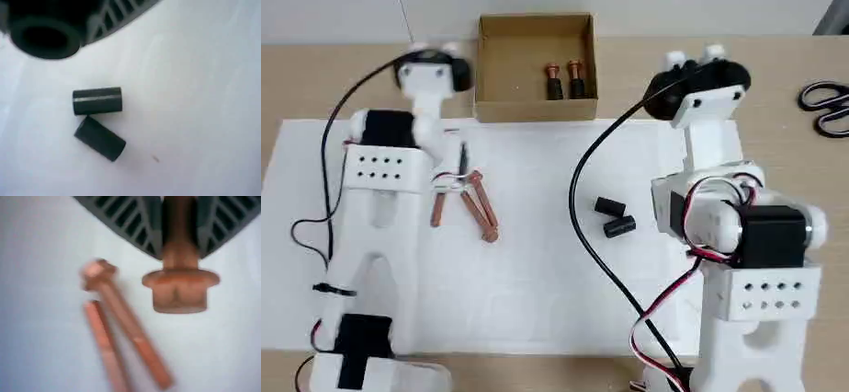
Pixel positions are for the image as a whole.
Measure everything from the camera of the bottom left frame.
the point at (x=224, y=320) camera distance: 256 mm
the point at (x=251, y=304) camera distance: 252 mm
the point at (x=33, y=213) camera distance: 238 mm
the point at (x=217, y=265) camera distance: 245 mm
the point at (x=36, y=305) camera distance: 258 mm
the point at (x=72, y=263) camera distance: 248 mm
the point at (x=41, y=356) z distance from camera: 263 mm
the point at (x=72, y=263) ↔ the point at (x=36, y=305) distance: 79 mm
